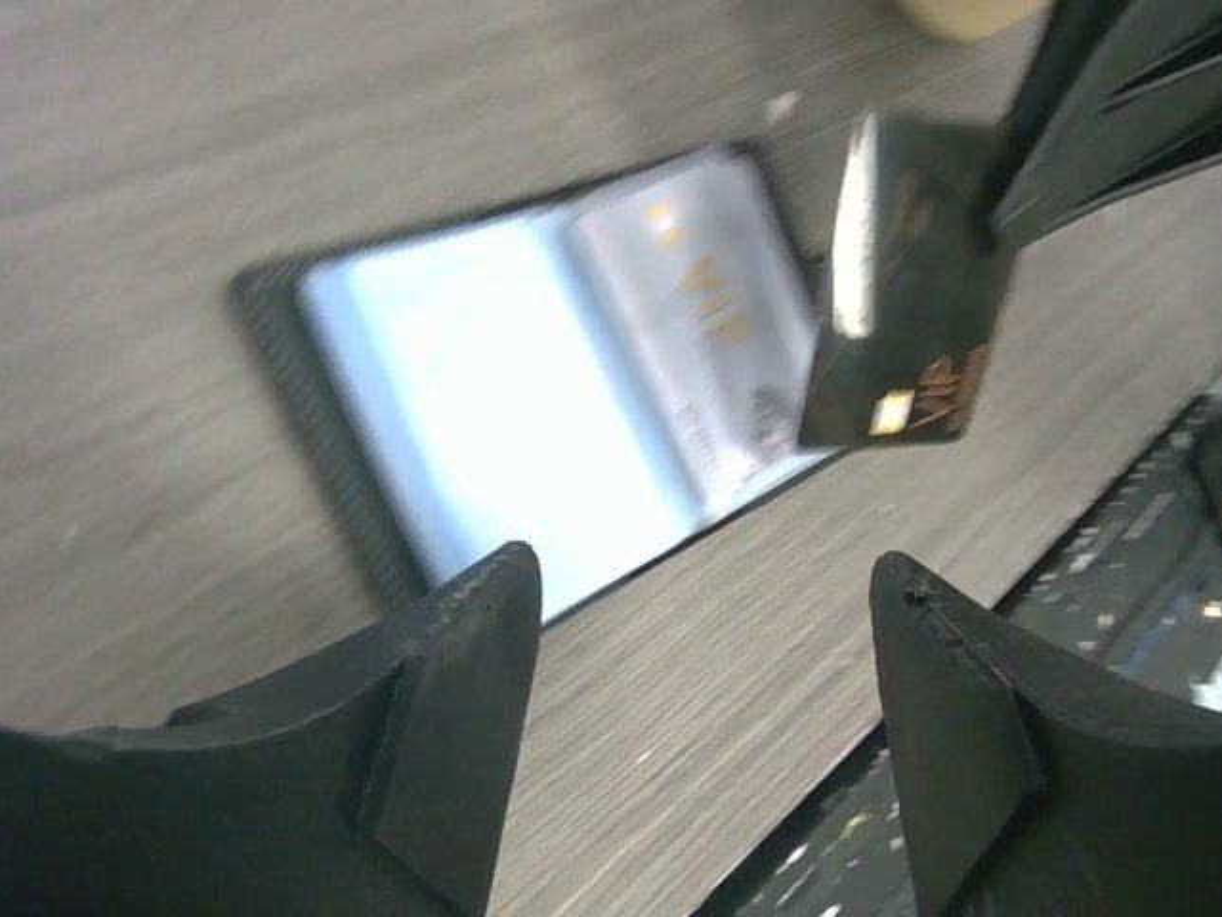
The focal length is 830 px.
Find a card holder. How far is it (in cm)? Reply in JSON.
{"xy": [482, 365], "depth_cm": 19.9}
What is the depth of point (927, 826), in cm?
10.7
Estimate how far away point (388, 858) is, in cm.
8.0
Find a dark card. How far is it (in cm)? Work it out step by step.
Pixel: (909, 287)
Opposite edges: (889, 443), (944, 121)
Size in the image = sqrt((944 - 889)^2 + (443 - 121)^2) = 327 px
Actual size ≈ 8.0 cm
Depth = focal length * actual size / size in the image = 830 * 8.0 / 327 = 20.3 cm
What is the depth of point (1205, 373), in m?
0.399
